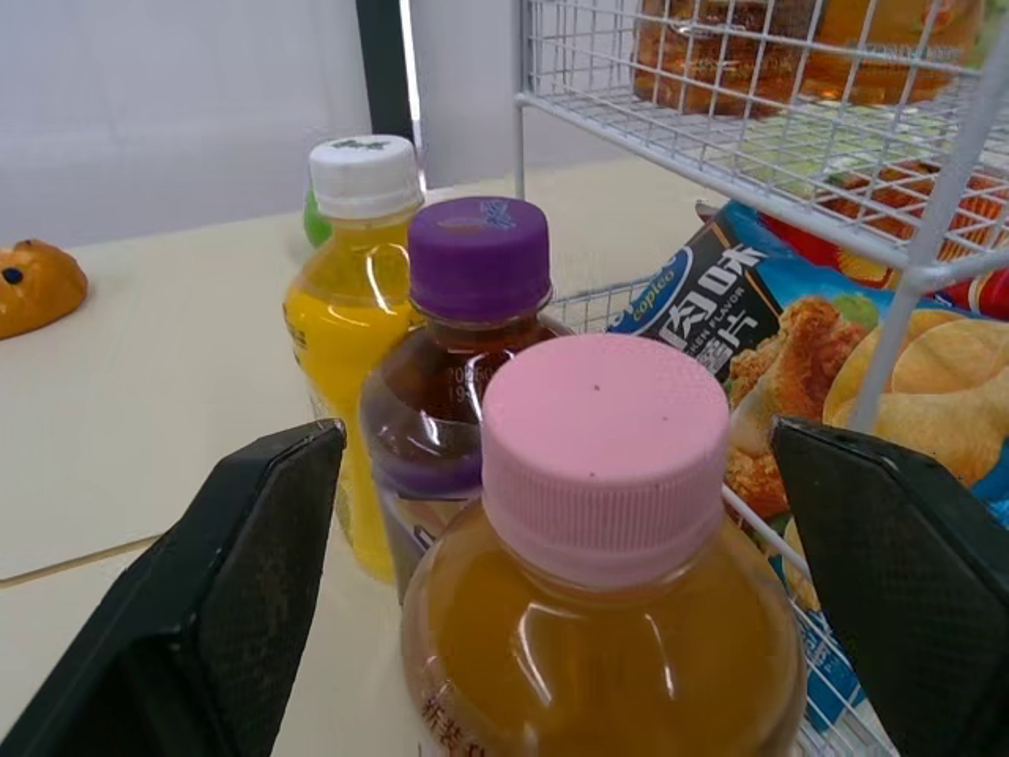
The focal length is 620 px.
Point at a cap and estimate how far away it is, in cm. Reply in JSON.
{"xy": [607, 425], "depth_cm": 6.9}
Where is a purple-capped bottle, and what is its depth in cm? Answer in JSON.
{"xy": [481, 290], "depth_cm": 12.2}
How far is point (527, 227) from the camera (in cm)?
12.4
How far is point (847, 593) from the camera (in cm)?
8.1
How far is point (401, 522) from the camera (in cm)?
14.7
